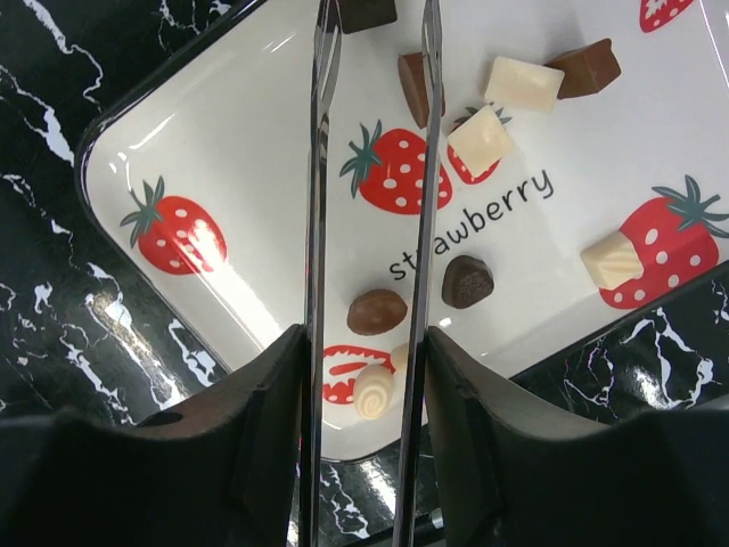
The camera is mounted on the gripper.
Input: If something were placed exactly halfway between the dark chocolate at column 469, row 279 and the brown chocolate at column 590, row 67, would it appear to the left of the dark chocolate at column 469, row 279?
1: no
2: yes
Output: 1: no
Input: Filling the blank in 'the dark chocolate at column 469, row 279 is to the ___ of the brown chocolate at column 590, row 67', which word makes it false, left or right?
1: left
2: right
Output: 2: right
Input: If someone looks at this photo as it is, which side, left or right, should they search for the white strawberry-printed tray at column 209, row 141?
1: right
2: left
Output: 2: left
